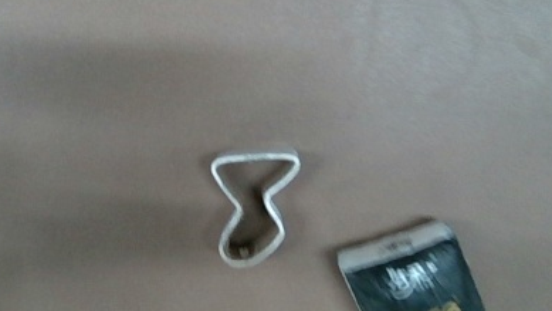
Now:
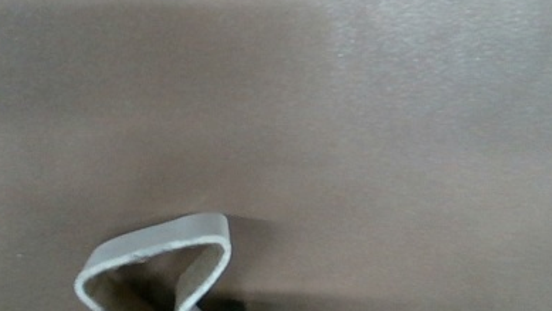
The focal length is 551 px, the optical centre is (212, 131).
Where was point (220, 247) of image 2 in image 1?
[292, 161]
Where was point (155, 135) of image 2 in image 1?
[254, 100]
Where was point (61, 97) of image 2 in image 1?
[202, 77]
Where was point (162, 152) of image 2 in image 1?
[257, 109]
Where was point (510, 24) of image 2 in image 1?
[454, 43]
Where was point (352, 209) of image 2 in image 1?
[364, 145]
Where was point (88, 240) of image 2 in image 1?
[212, 159]
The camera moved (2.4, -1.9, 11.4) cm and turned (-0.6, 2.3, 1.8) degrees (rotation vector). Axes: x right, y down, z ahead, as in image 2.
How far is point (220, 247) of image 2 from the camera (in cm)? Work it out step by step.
In image 1: (292, 161)
Lens distortion: small
Corrected for the turn = (292, 161) rotated by (0.6, -2.3, -1.8) degrees = (270, 153)
Disparity in y = 153 - 247 = -94 px
Pixels from centre = 153 - 131 = 22 px
Depth = (focal length * move down - pixels from centre * move ahead) / disparity = (551 * (-1.9) - 22 * 11.4) / (-94) = (-1046.9 - 250.8) / (-94) = -1297.7 / (-94) = 13.8 cm
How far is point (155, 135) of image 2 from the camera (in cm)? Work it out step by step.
In image 1: (254, 100)
Lens distortion: small
Corrected for the turn = (254, 100) rotated by (0.6, -2.3, -1.8) degrees = (231, 93)
Disparity in x = 231 - 155 = 76 px
Pixels from centre = 231 - 212 = 19 px
Depth = (focal length * move right - pixels from centre * move ahead) / disparity = (551 * 2.4 - 19 * 11.4) / 76 = (1322.4 - 216.6) / 76 = 1105.8 / 76 = 14.5 cm
